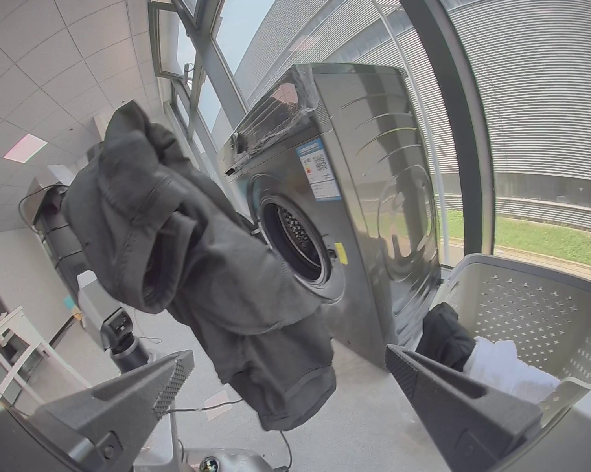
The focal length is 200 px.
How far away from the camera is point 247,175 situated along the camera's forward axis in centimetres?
62.0

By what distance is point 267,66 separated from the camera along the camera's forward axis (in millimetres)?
1095

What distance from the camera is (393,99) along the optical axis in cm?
41.2

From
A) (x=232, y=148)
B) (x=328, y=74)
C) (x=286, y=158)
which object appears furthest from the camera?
(x=232, y=148)

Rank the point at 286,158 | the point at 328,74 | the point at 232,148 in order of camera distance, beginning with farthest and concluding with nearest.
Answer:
1. the point at 232,148
2. the point at 286,158
3. the point at 328,74

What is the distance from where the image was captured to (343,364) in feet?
2.226

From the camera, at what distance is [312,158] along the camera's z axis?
1.170 feet

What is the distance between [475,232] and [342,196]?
0.485 meters

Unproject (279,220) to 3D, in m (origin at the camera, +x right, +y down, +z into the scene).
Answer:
(-0.061, -0.059, 0.789)

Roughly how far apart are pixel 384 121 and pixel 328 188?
0.699 ft

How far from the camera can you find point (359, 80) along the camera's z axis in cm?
34.6

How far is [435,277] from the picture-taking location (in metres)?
0.647

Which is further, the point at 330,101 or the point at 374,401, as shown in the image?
the point at 374,401

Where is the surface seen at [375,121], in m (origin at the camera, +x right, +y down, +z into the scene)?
(0.164, -0.238, 0.378)

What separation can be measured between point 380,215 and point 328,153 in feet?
0.574

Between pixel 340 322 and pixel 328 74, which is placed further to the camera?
pixel 340 322

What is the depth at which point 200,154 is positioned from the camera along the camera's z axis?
3.752 metres

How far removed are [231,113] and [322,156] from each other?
1.614 meters

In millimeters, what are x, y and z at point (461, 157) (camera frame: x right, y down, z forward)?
(446, -217, 444)

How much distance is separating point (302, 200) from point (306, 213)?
34 millimetres

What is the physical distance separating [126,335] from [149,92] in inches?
166.43

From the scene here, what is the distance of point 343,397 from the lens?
22.28 inches
